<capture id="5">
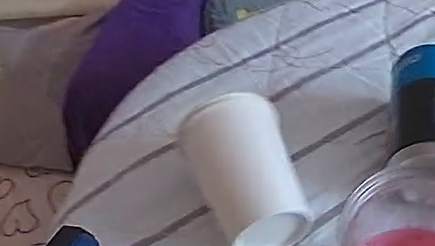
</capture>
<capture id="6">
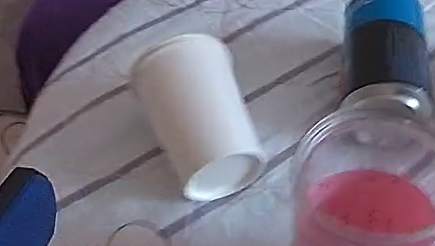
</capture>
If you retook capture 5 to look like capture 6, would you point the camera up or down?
down
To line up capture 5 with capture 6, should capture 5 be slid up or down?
up
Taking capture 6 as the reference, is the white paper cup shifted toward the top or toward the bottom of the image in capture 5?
toward the bottom
